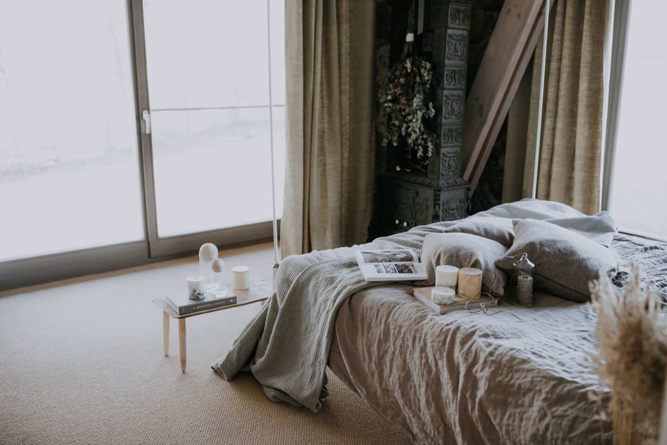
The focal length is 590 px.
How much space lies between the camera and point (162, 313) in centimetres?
315

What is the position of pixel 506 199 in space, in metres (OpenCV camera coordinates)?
(1.20, -0.16, 4.14)

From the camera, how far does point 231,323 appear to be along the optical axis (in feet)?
10.0

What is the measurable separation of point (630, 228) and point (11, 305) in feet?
12.0

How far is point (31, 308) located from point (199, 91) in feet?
5.69

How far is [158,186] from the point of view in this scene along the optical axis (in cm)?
396

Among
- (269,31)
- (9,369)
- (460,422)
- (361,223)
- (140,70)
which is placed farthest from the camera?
(361,223)

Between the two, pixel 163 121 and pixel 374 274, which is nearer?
pixel 374 274

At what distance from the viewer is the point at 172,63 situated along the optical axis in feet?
12.7

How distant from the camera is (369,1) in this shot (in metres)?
4.05

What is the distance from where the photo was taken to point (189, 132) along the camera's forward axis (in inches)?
159

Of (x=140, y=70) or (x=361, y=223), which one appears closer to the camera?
(x=140, y=70)

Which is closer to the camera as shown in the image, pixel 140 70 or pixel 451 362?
pixel 451 362

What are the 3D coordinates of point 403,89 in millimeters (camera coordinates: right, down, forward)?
(443, -838, 3758)

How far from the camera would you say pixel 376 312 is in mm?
1952

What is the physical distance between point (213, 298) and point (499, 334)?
1.23 m

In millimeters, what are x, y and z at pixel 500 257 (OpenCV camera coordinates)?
(593, 122, 2105)

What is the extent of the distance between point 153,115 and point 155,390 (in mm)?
2042

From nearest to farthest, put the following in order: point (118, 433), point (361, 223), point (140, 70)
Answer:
point (118, 433)
point (140, 70)
point (361, 223)

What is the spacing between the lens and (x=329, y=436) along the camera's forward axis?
83.0 inches

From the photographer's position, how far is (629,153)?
3.66 meters

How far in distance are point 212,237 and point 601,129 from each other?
2.63 metres

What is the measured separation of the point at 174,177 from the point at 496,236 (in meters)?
2.45
